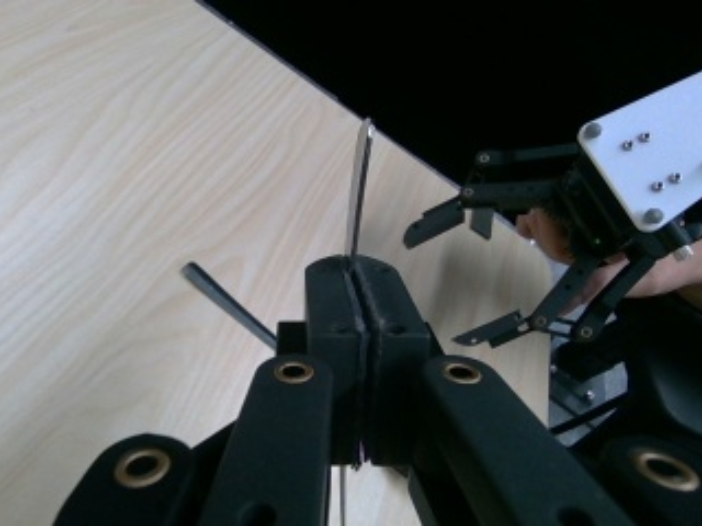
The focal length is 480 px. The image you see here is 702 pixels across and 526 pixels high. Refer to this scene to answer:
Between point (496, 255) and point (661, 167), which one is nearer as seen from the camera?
point (661, 167)

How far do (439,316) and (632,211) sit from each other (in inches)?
5.95

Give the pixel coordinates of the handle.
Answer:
[358,187]

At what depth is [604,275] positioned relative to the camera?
0.276 metres

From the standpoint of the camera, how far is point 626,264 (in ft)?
0.896

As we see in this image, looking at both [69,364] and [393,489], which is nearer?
[69,364]

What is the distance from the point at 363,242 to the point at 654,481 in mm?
295

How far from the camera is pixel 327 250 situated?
32.5 cm

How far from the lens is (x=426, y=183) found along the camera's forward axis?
432mm

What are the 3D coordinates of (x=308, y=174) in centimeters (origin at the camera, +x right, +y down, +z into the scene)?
(-3.3, -6.7, 35.7)

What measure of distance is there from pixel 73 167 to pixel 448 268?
0.270m

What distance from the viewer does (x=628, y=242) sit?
0.259 m

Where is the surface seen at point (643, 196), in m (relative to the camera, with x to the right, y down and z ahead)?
(0.127, -0.029, 0.220)

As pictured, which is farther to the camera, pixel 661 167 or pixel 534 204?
pixel 534 204

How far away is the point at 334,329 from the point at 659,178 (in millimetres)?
198

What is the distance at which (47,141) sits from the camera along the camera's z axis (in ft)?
0.841

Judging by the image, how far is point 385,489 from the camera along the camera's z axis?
0.823 feet

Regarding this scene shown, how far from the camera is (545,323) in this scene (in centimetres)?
26.8
